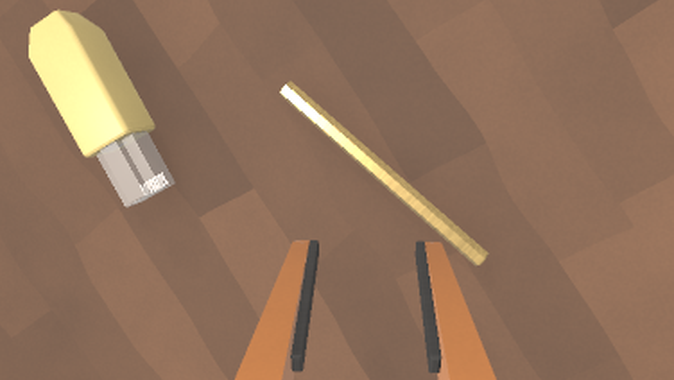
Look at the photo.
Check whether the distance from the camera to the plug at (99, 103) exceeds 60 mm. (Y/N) Y.
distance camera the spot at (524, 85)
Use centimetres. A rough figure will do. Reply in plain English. From the viewpoint of this photo, the spot at (524, 85) is 12 cm away.
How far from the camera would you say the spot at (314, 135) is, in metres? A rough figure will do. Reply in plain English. The range from the camera to the spot at (314, 135) is 0.13 m.
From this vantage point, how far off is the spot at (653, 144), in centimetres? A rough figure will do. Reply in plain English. Relative to the camera, the spot at (653, 144) sits at a depth of 12 cm.
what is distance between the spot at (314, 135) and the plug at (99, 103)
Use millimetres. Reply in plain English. The distance from the spot at (314, 135) to the plug at (99, 103) is 51 mm.
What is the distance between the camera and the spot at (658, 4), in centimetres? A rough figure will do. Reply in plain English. In this image, the depth of the spot at (658, 4) is roughly 11 cm.
